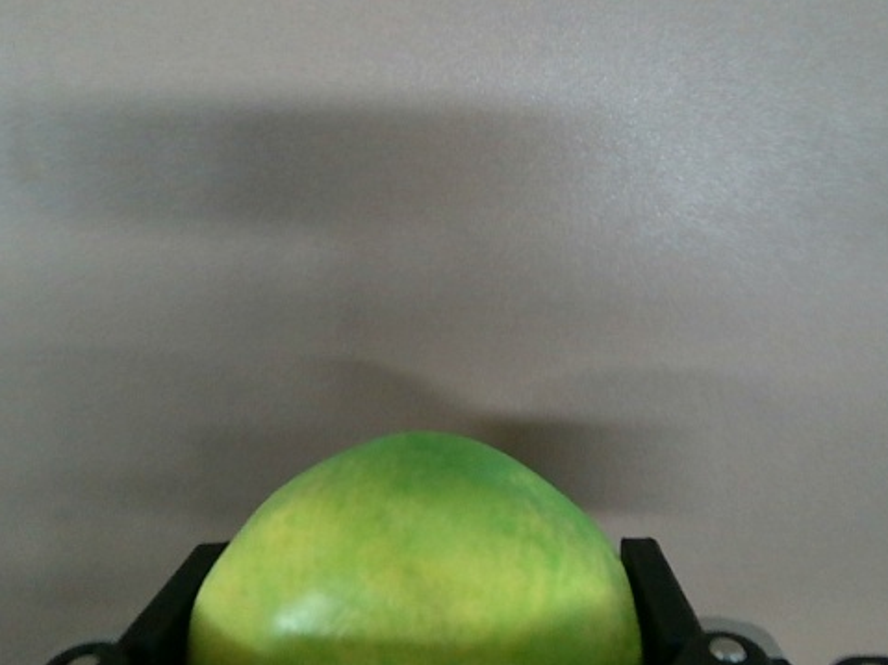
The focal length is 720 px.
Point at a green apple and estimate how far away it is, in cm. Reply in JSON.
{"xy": [416, 591], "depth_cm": 10.8}
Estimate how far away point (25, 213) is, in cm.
19.6
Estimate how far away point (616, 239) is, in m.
0.192
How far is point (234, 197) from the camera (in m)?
0.193
